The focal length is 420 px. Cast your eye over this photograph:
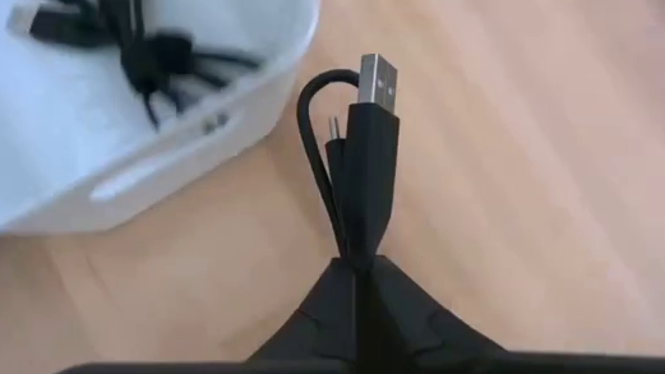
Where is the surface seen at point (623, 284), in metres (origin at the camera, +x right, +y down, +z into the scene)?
(0.151, 0.051, 0.218)

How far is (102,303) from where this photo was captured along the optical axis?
0.590ft

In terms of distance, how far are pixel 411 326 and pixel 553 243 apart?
0.18 meters

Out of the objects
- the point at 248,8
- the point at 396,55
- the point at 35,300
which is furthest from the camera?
the point at 396,55

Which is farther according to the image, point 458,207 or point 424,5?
point 424,5

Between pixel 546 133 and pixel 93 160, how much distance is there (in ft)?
0.76

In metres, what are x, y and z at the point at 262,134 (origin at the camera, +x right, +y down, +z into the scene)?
(-0.034, -0.025, 0.201)

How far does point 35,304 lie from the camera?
0.576 feet

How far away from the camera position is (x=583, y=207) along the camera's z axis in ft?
0.73

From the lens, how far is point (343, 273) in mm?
92

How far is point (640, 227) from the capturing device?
0.23 m

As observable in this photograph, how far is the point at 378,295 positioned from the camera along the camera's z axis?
81 millimetres

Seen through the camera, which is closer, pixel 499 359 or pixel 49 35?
pixel 499 359

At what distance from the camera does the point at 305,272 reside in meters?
0.20

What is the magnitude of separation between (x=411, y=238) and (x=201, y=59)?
0.14m

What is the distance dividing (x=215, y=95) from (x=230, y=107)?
0.07 metres

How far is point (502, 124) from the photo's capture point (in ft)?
0.75

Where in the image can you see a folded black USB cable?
(356, 164)
